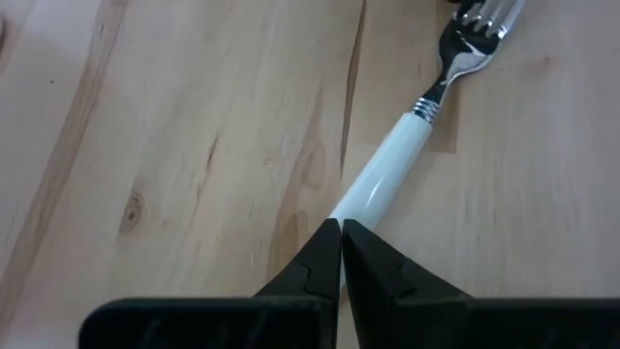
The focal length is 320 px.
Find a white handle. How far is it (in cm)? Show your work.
Pixel: (364, 204)
Opposite edges: (368, 162), (400, 185)
Span in pixels = sqrt((400 - 368)^2 + (185 - 162)^2) = 39 px
Physical span ≈ 1.4 cm
Depth = focal length * physical span / span in pixels = 320 * 1.4 / 39 = 11.5 cm
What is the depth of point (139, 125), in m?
0.140
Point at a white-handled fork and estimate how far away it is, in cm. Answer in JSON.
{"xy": [480, 23], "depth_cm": 13.3}
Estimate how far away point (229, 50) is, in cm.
14.6
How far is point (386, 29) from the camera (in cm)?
14.1
